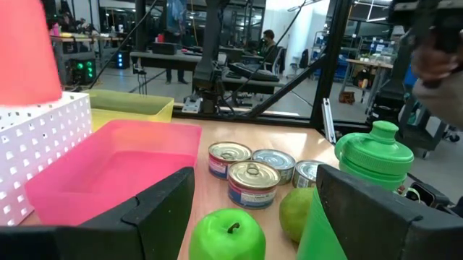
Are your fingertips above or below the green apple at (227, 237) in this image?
Above.
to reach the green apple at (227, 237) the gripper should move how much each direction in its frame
Left 0.016 meters; down 0.111 meters; forward 0.075 meters.
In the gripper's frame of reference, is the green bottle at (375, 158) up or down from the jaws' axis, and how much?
Down 0.021 meters.
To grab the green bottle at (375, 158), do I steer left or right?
Right.
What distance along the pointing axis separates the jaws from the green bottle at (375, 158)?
0.058 meters.
